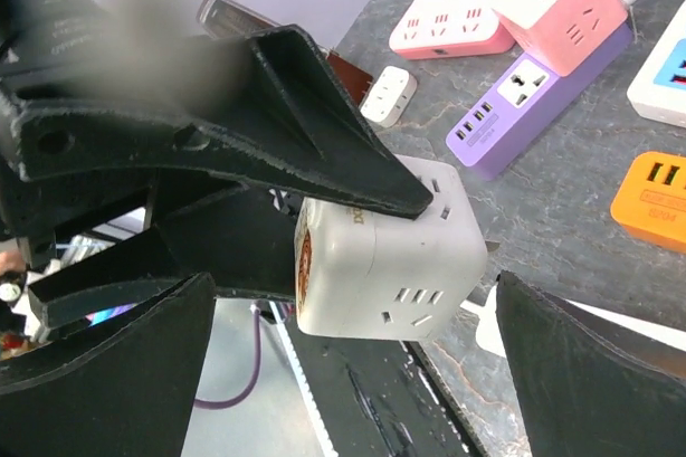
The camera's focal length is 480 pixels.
Input: In this frame rotated by 180 degrees, is the white socket block seen at 389,96 to the right or left of the purple socket block seen at 510,127?
[A] left
[B] right
Output: B
Input: Suppose the picture is spun 180°: on which side of the purple socket block seen at 510,127 does the white socket block seen at 389,96 land, left or right?
[A] right
[B] left
Output: A
